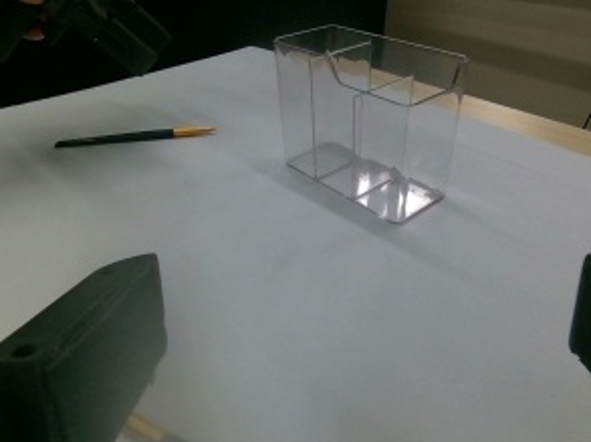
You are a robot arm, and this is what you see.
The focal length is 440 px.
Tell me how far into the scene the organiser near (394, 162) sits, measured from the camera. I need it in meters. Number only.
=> 0.27
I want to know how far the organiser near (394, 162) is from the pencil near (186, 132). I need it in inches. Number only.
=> 9
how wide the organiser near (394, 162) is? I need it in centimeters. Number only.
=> 13
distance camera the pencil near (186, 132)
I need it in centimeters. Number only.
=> 42
